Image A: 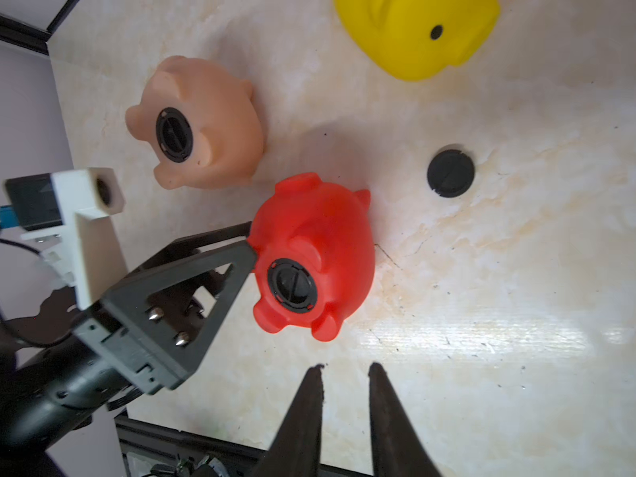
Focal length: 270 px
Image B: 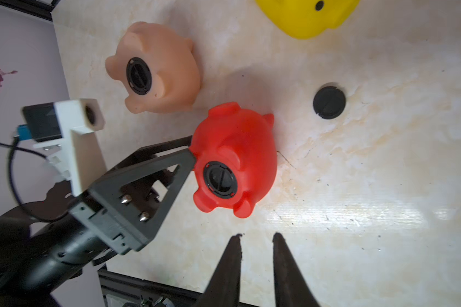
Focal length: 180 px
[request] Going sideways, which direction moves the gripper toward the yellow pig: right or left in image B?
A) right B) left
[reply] A) right
